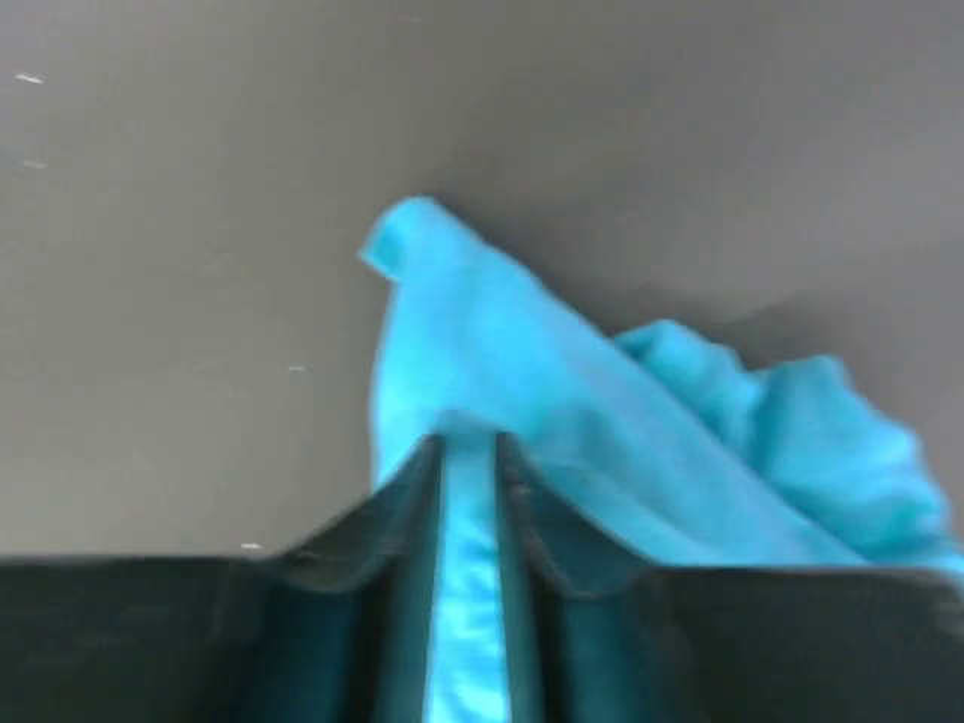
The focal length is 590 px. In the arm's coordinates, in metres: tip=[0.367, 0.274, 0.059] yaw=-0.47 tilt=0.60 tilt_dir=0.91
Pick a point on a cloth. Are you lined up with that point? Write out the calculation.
Cloth: at (704, 460)
Going straight down, the gripper lands at: (466, 445)
Gap right in the picture ≈ 0.058 m
Gap up in the picture ≈ -0.001 m
Picture right, in the arm's axes = (cos(yaw), sin(yaw)) = (cos(-0.47), sin(-0.47)) = (0.892, -0.453)
Picture up, in the arm's axes = (-sin(yaw), cos(yaw)) = (0.453, 0.892)
Move = gap right * picture right + gap up * picture up = 0.058 * (0.892, -0.453) + (-0.001) * (0.453, 0.892) = (0.051, -0.027) m
Target = tip + move = (0.367, 0.274) + (0.051, -0.027) = (0.418, 0.247) m
Length of the move = sqrt(0.051^2 + (-0.027)^2) = 0.058 m
Lined up (within 0.02 m)? 0.058 >= 0.02, so no
